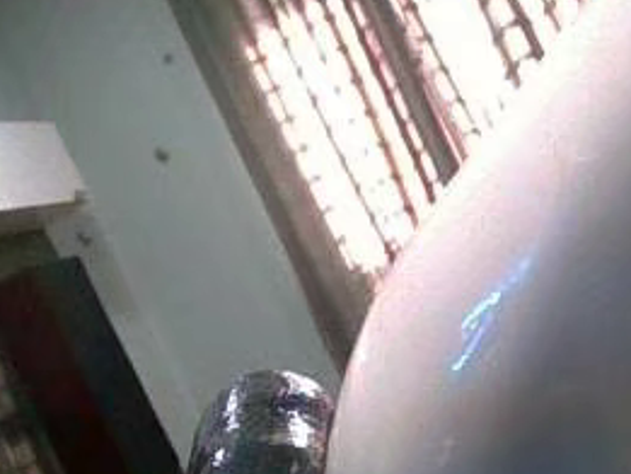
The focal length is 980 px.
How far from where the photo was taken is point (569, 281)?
6.1 centimetres

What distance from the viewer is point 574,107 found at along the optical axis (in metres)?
0.063

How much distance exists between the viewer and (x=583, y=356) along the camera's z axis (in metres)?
0.061

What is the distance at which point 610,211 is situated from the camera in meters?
0.060

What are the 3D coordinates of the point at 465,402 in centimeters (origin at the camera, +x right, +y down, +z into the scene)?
(1.0, 1.1, 6.3)

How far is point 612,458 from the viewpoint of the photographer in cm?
6.2

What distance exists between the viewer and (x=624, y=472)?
63 millimetres

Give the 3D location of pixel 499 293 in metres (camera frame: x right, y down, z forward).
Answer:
(0.012, 0.004, 0.062)

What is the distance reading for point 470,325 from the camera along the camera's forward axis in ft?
0.207

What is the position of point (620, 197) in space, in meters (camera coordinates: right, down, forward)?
(0.019, -0.002, 0.060)

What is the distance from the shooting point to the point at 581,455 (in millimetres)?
62

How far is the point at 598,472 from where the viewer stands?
6.2 cm
